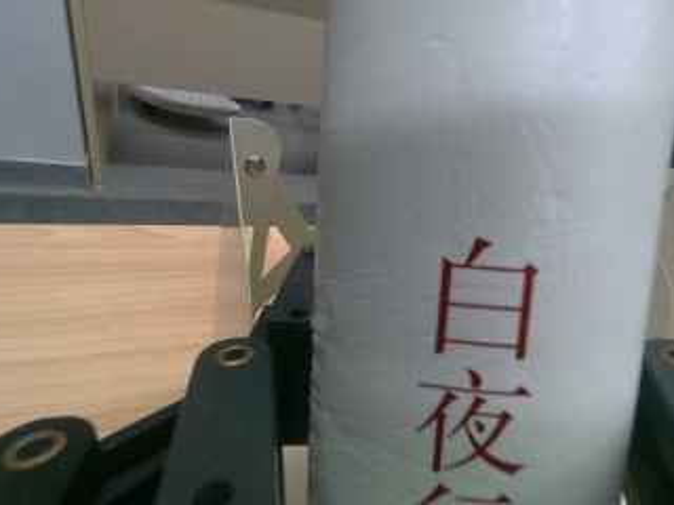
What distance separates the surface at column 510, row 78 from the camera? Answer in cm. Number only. 4.9
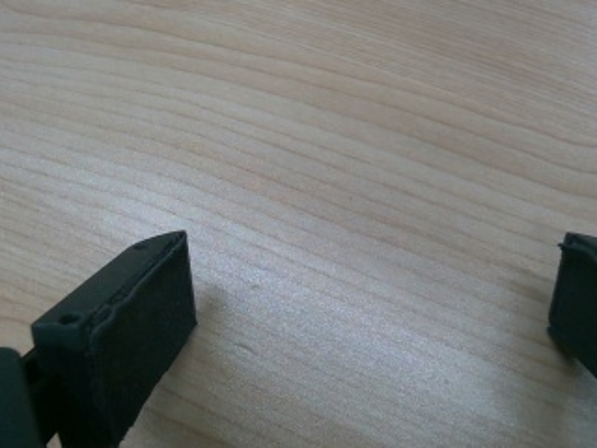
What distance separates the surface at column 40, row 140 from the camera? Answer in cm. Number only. 13.4
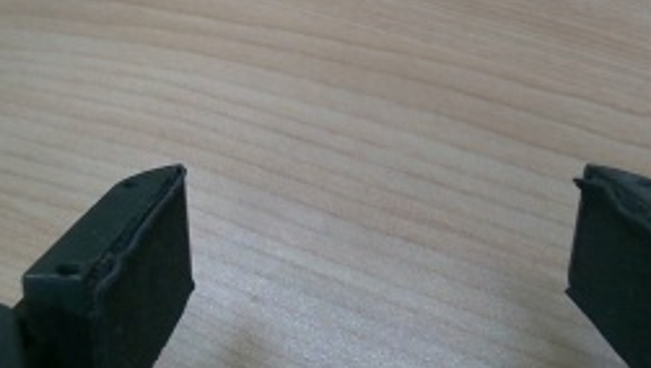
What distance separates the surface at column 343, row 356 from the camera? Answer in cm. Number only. 11.5
